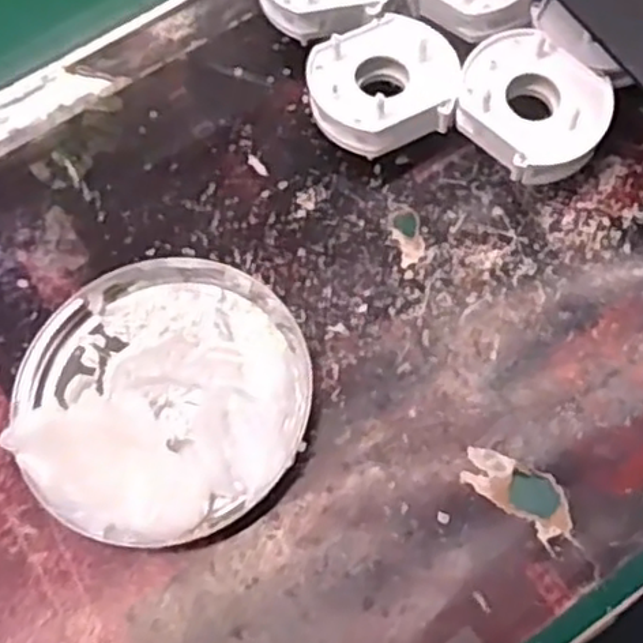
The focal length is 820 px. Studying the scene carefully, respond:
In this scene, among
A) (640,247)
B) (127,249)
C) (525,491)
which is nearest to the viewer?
(525,491)

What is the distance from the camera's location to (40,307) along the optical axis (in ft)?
1.37

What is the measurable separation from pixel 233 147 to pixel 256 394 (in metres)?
0.14

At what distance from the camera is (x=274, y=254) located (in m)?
0.41

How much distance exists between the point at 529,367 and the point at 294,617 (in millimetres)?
148

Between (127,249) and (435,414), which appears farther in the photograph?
(127,249)

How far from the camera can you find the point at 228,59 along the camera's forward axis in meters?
0.46

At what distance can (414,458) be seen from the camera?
353 mm

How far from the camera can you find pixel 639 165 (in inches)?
15.37

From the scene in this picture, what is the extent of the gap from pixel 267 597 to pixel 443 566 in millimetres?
74

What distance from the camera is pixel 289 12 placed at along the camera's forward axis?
0.42 meters

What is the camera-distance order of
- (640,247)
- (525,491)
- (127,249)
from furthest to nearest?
(127,249)
(640,247)
(525,491)

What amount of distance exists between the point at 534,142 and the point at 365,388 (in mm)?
136

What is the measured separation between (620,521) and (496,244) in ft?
0.46

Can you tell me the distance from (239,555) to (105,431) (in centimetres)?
7.6

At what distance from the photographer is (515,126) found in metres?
0.37

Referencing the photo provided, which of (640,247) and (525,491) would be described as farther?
(640,247)

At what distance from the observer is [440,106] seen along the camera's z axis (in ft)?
1.27

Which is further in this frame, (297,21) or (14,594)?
(297,21)

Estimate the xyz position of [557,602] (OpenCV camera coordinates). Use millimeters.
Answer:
(97, 115, 319)

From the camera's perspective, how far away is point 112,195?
436 millimetres

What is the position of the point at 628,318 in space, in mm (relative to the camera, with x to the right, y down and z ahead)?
(141, -2, 362)

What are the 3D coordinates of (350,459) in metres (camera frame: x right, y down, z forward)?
(0.014, 0.061, 0.357)
